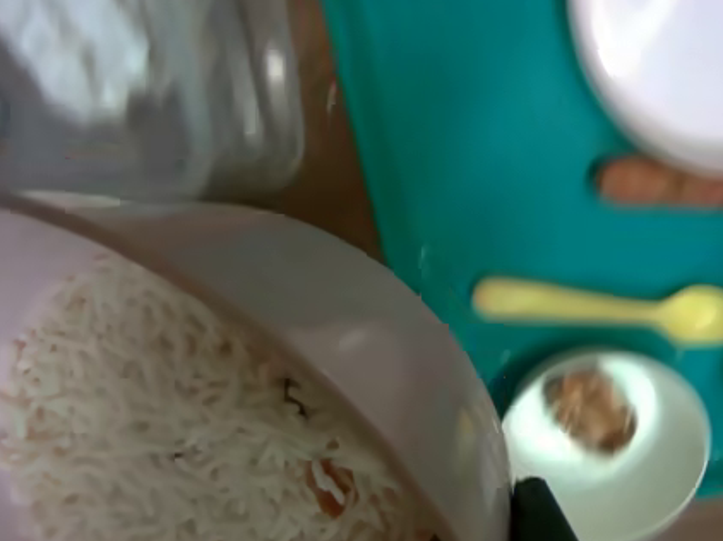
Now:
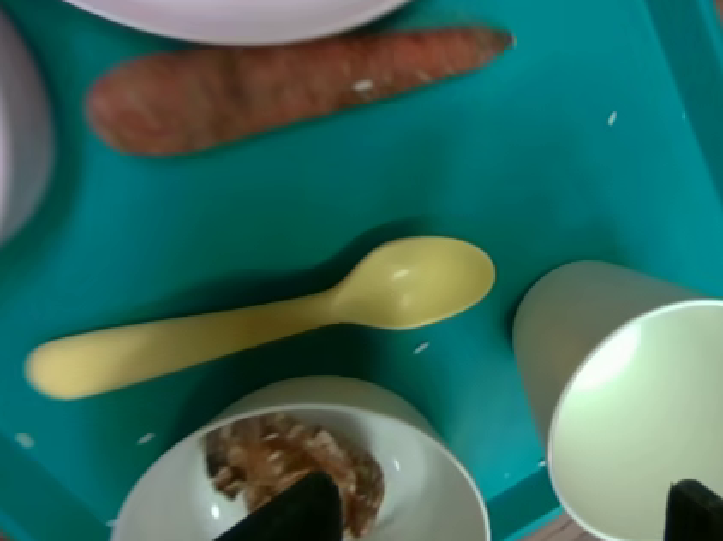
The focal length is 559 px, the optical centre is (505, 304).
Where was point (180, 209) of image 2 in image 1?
[594, 232]
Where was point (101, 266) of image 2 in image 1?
[538, 248]
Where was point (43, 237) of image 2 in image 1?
[519, 222]
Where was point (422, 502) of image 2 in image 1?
[645, 451]
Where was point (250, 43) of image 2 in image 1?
[694, 169]
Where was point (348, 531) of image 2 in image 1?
[607, 450]
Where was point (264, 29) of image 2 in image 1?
[701, 163]
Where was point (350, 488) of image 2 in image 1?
[624, 424]
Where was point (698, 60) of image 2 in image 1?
out of view
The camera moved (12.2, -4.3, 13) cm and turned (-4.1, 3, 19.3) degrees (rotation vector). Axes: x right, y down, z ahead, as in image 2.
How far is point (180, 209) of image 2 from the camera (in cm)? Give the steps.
Match in image 1: (594, 232)
Lens distortion: small
With the camera's turn undone = (594, 232) rotated by (4.1, -3, -19.3) degrees = (530, 171)
Parallax in x = 530 - 180 = 350 px
Pixels from centre = 530 - 505 = 25 px
Depth = (focal length * move right - pixels from centre * move ahead) / parallax = (559 * 12.2 - 25 * 13) / 350 = (6819.8 - 325) / 350 = 6494.8 / 350 = 18.6 cm
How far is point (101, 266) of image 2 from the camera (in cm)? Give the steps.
Match in image 1: (538, 248)
Lens distortion: small
With the camera's turn undone = (538, 248) rotated by (4.1, -3, -19.3) degrees = (482, 205)
Parallax in x = 482 - 101 = 381 px
Pixels from centre = 482 - 505 = -23 px
Depth = (focal length * move right - pixels from centre * move ahead) / parallax = (559 * 12.2 - (-23) * 13) / 381 = (6819.8 - (-299)) / 381 = 7118.8 / 381 = 18.7 cm
